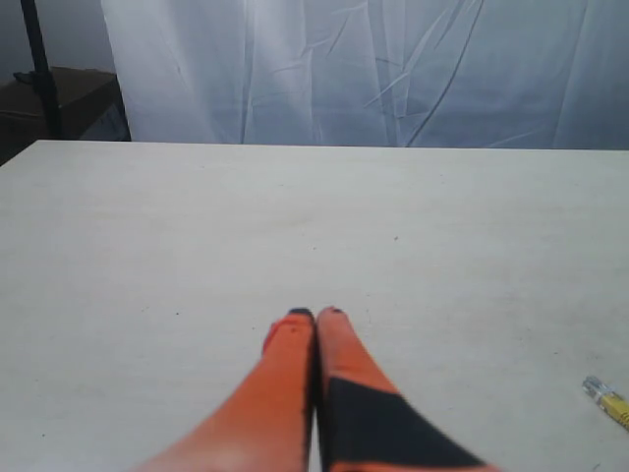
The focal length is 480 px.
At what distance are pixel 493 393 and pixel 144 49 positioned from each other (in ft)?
2.262

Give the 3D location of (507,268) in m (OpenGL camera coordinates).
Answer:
(0.182, -0.051, -0.455)

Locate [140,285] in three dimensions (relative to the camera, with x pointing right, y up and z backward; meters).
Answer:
(-0.153, -0.063, -0.429)

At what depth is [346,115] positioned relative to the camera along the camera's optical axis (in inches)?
32.25

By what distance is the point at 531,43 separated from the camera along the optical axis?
2.452ft

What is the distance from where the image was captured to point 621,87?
771mm

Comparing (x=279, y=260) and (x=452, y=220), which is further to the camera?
(x=452, y=220)

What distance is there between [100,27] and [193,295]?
544mm

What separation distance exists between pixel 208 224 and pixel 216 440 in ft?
1.514

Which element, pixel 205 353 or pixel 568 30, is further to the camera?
pixel 568 30

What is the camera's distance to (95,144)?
0.700 meters

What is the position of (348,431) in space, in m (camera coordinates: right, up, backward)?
(0.005, -0.031, -0.069)

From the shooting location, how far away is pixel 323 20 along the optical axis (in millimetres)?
742

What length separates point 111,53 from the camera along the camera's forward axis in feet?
2.586

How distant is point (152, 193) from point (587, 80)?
67.7cm

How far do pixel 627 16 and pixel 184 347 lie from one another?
2.525ft

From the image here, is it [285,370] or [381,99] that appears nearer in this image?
[285,370]

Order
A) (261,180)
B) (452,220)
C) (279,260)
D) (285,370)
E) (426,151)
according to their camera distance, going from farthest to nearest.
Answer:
1. (426,151)
2. (261,180)
3. (452,220)
4. (279,260)
5. (285,370)

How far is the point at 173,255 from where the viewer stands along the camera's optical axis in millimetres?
468

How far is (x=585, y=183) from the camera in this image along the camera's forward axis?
60.6cm

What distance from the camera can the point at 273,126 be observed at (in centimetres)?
82.8

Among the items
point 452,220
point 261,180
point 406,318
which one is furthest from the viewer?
point 261,180

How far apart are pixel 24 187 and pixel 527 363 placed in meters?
0.568
